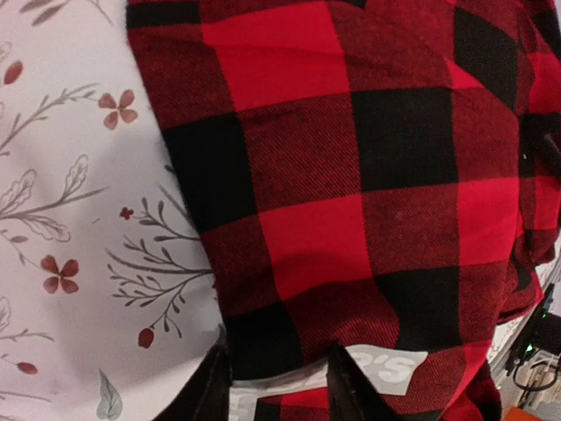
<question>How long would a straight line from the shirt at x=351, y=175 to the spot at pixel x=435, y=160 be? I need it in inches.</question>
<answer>approx. 1.3 in</answer>
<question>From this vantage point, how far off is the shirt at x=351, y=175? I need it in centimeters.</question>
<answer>approx. 10.0 cm</answer>
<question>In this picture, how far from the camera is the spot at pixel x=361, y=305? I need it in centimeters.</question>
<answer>approx. 9.8 cm</answer>
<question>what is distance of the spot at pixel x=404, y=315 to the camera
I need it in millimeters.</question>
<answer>approx. 100 mm</answer>
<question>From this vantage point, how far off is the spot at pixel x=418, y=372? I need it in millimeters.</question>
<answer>approx. 98 mm</answer>
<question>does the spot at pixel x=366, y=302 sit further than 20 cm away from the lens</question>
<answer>no</answer>
